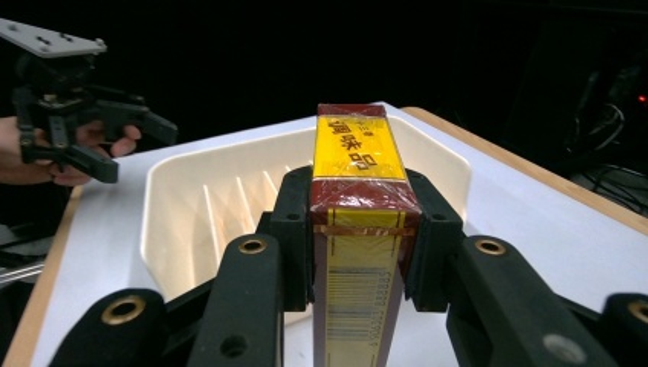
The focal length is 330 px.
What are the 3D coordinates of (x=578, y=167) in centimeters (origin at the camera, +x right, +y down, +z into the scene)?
(120.5, -7.4, 155.7)

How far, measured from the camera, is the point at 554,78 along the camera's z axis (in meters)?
1.219

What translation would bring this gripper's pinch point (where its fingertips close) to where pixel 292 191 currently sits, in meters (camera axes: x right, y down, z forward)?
(-0.017, -0.004, -0.021)

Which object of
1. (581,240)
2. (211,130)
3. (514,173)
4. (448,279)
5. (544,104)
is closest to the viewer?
(448,279)

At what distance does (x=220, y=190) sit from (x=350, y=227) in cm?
25.0

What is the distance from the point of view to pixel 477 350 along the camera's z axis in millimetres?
64

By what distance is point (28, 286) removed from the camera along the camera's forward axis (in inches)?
15.65

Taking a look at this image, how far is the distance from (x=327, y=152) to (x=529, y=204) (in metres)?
0.340

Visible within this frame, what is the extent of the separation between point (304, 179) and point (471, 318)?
0.188 ft

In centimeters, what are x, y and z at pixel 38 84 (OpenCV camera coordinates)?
(-24.2, -8.4, 28.1)

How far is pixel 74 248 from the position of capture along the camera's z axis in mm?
342

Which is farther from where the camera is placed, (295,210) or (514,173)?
(514,173)

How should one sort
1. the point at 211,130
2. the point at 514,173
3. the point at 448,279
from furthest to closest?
1. the point at 211,130
2. the point at 514,173
3. the point at 448,279

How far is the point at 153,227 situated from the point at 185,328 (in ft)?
0.589

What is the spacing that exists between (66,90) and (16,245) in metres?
1.538

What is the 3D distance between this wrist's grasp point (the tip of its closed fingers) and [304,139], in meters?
0.213

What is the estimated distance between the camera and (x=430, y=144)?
29.4 centimetres

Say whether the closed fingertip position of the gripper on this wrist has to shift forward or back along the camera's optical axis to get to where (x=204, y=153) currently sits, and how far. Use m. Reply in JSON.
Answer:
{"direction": "forward", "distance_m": 0.179}

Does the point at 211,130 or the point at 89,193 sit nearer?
the point at 89,193

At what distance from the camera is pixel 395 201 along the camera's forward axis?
0.264 ft

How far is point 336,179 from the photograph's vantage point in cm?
8.8

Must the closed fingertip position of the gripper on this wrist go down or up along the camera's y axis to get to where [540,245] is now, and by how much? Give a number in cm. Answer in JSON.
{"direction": "down", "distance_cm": 5.1}

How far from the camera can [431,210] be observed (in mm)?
80

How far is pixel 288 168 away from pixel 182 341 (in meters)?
0.266

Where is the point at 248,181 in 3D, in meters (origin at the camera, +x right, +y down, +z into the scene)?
(-0.071, -0.002, 0.313)

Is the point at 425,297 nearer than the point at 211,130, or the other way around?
the point at 425,297

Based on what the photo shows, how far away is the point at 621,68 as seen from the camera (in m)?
1.488
